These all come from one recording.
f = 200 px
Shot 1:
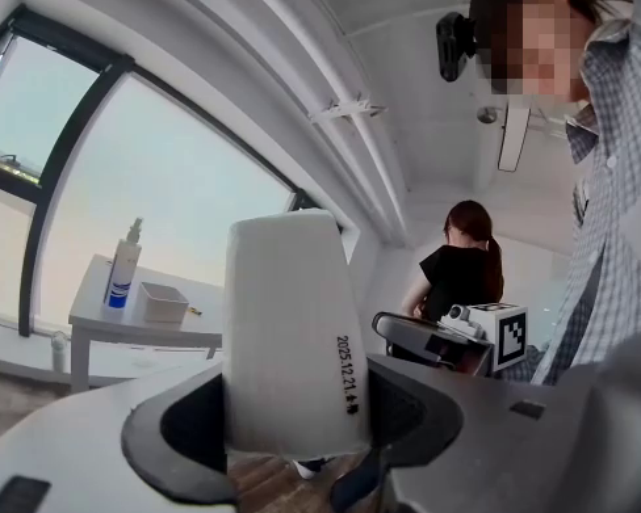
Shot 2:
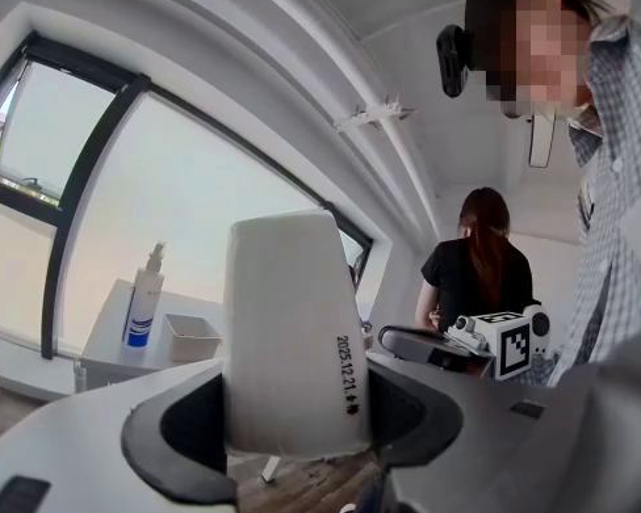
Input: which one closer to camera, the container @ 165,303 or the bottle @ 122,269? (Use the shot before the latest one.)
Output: the bottle
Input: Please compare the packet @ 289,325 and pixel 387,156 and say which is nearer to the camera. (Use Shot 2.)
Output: the packet @ 289,325
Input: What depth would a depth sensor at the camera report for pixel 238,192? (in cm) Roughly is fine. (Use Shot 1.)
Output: 137 centimeters
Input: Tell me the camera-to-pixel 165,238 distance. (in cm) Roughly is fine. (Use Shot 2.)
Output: 92 centimeters
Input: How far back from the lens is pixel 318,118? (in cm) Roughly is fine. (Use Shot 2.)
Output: 107 centimeters
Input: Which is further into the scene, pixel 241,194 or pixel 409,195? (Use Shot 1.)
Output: pixel 409,195
